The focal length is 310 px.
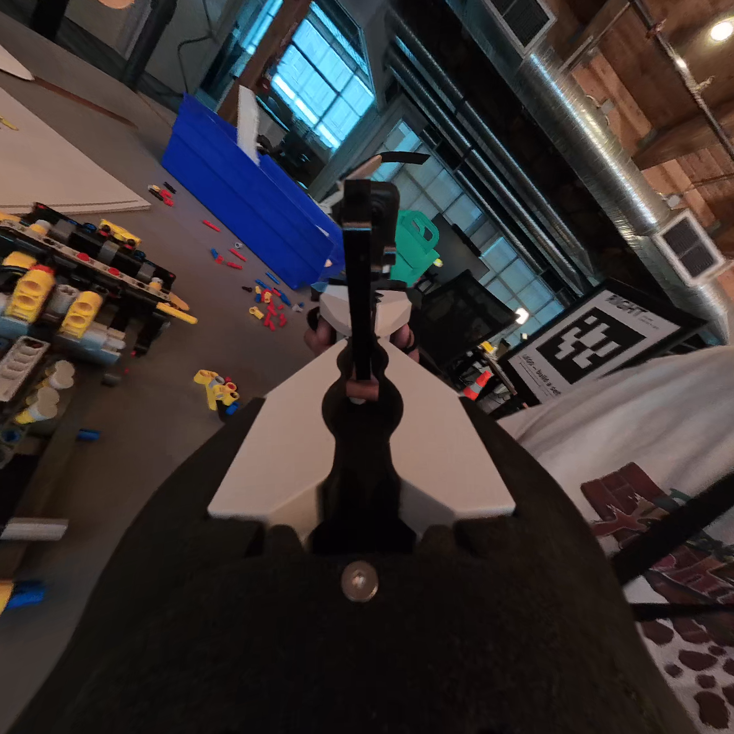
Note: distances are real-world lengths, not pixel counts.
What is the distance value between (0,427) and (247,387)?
16.0 centimetres

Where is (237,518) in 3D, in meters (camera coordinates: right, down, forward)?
(-0.026, 0.031, 0.063)

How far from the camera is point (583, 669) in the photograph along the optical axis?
4.1cm

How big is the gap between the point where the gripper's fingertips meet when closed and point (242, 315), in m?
0.23

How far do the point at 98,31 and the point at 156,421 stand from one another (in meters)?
5.27

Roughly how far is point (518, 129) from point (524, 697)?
233.76 inches

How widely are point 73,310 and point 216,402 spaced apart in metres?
0.11

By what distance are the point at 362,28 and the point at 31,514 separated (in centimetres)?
631.2

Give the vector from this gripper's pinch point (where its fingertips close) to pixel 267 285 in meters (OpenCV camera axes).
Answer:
(-0.139, -0.099, 0.277)

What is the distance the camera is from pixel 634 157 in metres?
3.26

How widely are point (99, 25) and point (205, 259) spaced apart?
5.02 metres

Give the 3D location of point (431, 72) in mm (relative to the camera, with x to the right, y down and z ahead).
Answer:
(951, -4369, 4574)

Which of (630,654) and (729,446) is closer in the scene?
(630,654)

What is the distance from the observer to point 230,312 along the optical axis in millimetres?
325

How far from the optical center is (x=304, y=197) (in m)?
0.63

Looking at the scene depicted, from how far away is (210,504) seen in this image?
0.07 m

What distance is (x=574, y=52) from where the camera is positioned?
2669 millimetres

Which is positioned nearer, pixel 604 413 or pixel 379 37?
pixel 604 413

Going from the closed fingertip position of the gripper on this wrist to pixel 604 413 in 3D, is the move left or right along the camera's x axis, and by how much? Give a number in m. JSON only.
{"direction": "right", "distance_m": 0.227}

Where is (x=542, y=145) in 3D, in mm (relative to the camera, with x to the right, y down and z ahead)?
(2424, -3058, 4250)

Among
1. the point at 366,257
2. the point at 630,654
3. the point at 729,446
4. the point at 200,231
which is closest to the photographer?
the point at 630,654

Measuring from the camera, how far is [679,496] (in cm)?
21.3

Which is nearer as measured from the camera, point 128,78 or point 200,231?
point 200,231

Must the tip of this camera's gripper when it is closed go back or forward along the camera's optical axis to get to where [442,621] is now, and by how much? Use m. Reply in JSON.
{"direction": "back", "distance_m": 0.107}

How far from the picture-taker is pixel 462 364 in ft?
15.85

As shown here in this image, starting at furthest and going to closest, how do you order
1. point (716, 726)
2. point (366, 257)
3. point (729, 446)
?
point (729, 446)
point (716, 726)
point (366, 257)

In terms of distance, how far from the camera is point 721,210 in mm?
3247
